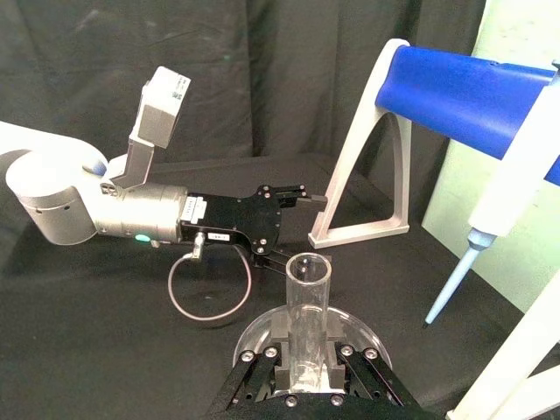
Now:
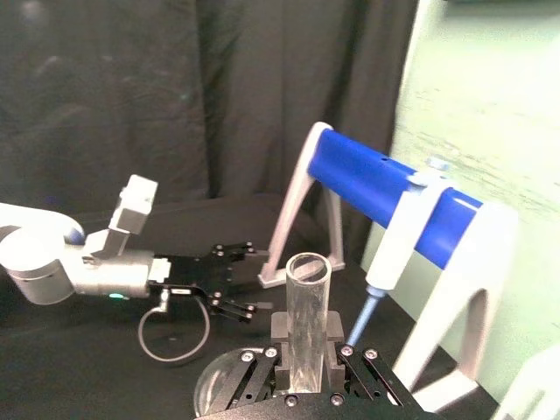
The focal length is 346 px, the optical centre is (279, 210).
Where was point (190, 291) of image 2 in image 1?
[230, 237]
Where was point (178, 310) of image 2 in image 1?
[215, 267]
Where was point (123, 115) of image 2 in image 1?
[161, 57]
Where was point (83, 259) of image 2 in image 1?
[102, 187]
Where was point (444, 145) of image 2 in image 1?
hidden
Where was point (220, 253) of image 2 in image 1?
[267, 195]
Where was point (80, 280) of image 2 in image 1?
[102, 216]
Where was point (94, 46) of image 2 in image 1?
out of view
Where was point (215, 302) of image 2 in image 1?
[260, 250]
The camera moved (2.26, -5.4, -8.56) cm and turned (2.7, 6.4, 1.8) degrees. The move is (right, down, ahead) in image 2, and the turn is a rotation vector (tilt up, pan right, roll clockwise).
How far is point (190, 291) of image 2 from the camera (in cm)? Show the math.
In image 1: (230, 237)
Lens distortion: small
Without the rotation = (230, 237) rotated by (-2.7, -6.4, -1.8) degrees = (191, 256)
Shift in y = 256 - 291 = -35 px
Pixels from centre = 256 - 210 = 46 px
Depth = (focal length * move down - pixels from centre * move ahead) / shift = (346 * (-5.4) - 46 * (-8.56)) / (-35) = (-1868.4 - (-393.76)) / (-35) = -1474.64 / (-35) = 42.1 cm
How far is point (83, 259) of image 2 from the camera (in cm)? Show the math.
In image 1: (102, 187)
Lens distortion: small
Without the rotation = (102, 187) rotated by (-2.7, -6.4, -1.8) degrees = (50, 209)
Shift in y = 209 - 259 = -50 px
Pixels from centre = 209 - 210 = -1 px
Depth = (focal length * move down - pixels from centre * move ahead) / shift = (346 * (-5.4) - (-1) * (-8.56)) / (-50) = (-1868.4 - 8.56) / (-50) = -1876.96 / (-50) = 37.5 cm
